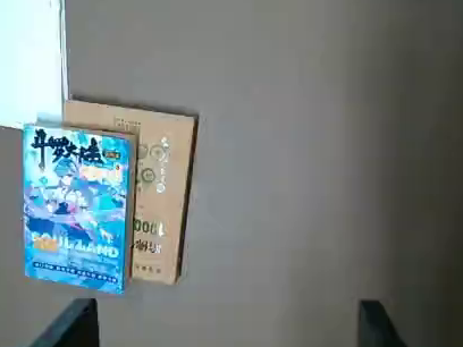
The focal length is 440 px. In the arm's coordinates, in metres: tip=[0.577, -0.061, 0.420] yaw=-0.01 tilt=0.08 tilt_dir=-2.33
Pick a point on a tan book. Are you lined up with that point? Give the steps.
Tan book: pixel (165, 134)
Going straight down, the gripper lands at: (270, 143)
Offset right in the image: about -0.133 m
Offset up in the image: about 0.013 m
Image right, in the arm's axes = (cos(yaw), sin(yaw)) = (cos(-0.01), sin(-0.01)) = (1.000, -0.010)
Image up, in the arm's axes = (-sin(yaw), cos(yaw)) = (0.010, 1.000)
Move = offset right * image right + offset up * image up = -0.133 * (1.000, -0.010) + 0.013 * (0.010, 1.000) = (-0.133, 0.014) m
Goal = tip + move = (0.577, -0.061) + (-0.133, 0.014) = (0.444, -0.047) m
Length of the move = sqrt((-0.133)^2 + 0.014^2) = 0.134 m
Lined up (within 0.02 m)? 0.134 >= 0.02, so no
